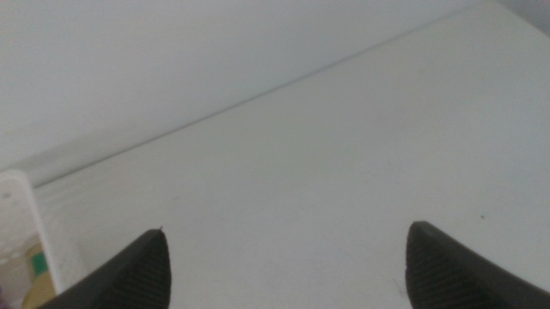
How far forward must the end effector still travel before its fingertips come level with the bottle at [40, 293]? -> 9.8 inches
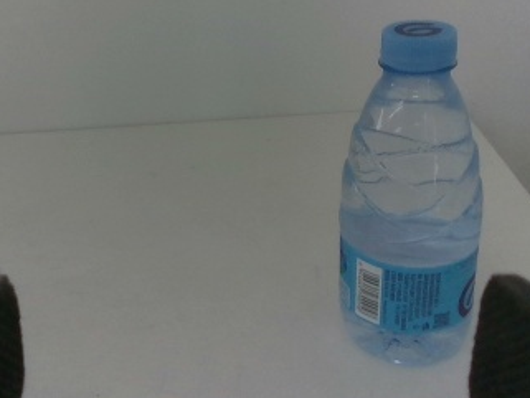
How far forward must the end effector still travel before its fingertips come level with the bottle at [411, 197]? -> 8.0 inches
